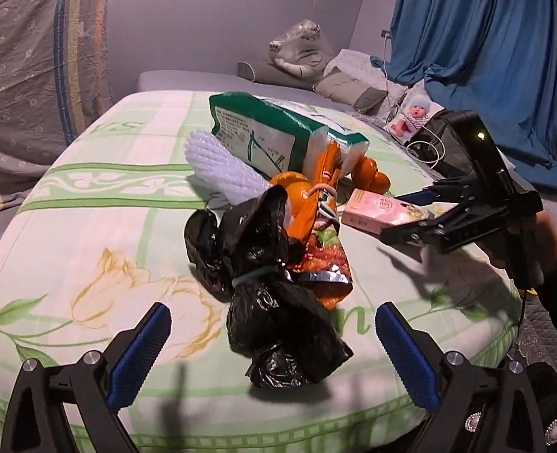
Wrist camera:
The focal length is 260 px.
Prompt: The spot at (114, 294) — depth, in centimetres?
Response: 14.6 cm

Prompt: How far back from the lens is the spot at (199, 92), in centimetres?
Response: 58.4 cm

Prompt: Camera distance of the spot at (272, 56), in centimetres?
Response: 164.4 cm

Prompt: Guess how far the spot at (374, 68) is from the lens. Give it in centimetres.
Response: 163.8 cm

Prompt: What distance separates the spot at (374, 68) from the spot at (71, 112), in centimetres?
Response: 208.4 cm

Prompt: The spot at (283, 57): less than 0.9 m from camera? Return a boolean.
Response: false

